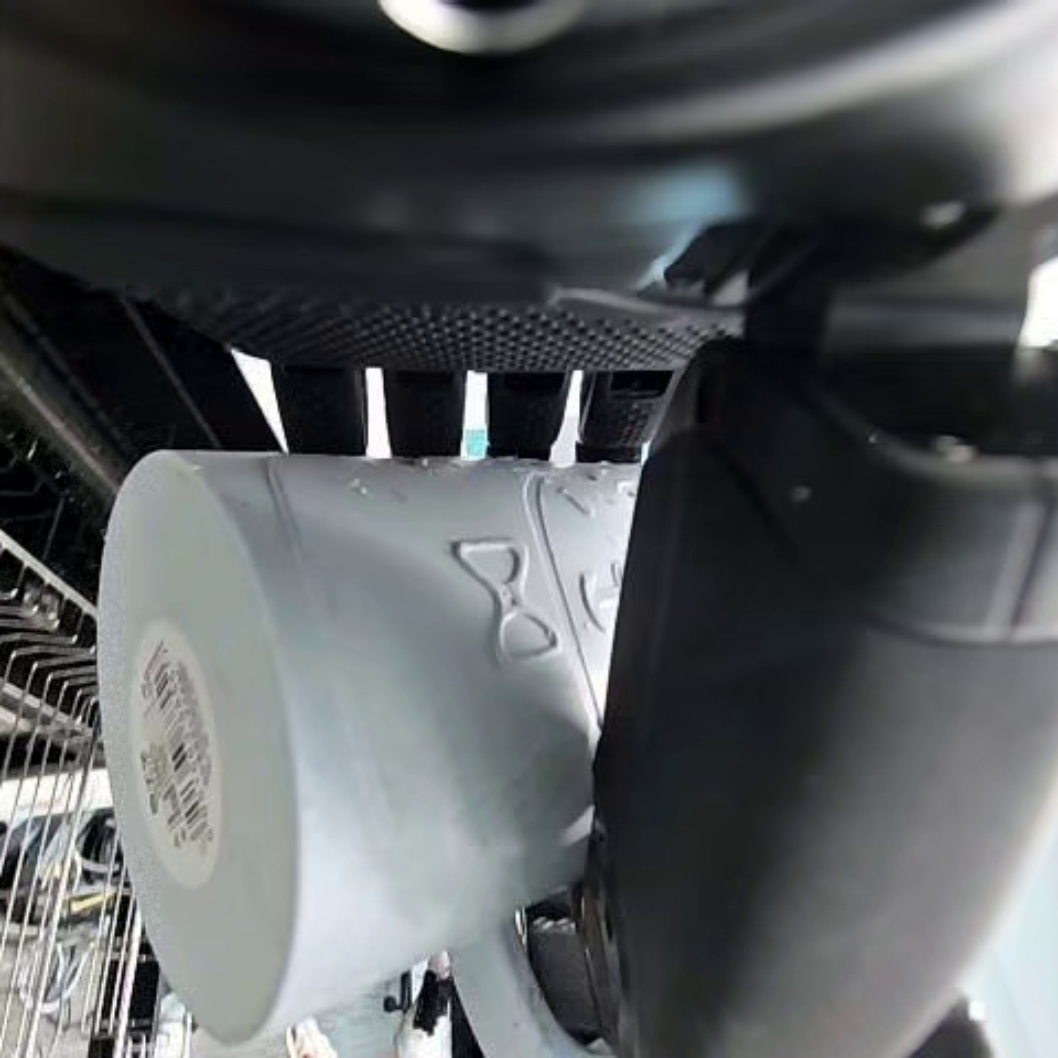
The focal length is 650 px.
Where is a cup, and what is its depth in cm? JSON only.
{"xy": [380, 750], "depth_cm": 6.7}
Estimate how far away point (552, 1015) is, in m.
0.078
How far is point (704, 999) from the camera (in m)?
0.061
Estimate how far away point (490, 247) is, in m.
0.052
